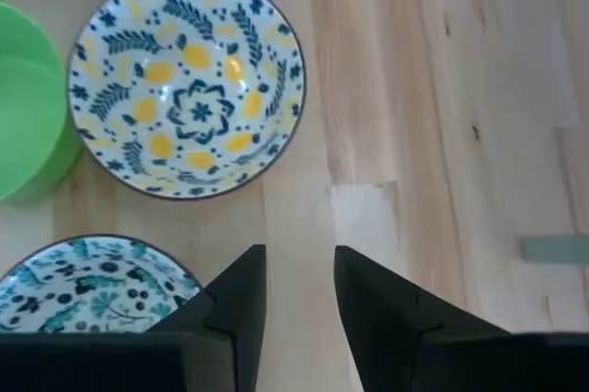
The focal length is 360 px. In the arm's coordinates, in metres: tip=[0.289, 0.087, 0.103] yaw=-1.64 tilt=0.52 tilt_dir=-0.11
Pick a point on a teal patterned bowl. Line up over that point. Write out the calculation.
Teal patterned bowl: pixel (85, 293)
Where the gripper would land: (278, 259)
Gap right in the picture ≈ -0.109 m
Gap up in the picture ≈ -0.020 m
Picture right, in the arm's axes = (cos(yaw), sin(yaw)) = (cos(-1.64), sin(-1.64)) = (-0.069, -0.998)
Picture up, in the arm's axes = (-sin(yaw), cos(yaw)) = (0.998, -0.069)
Move = gap right × picture right + gap up × picture up = -0.109 × (-0.069, -0.998) + (-0.020) × (0.998, -0.069) = (-0.012, 0.110) m
New position = tip + move = (0.289, 0.087) + (-0.012, 0.110) = (0.277, 0.197) m
Distance to move = √((-0.012)² + 0.110²) = 0.111 m
Lined up before the move (within 0.02 m)? 0.111 ≥ 0.02, so no
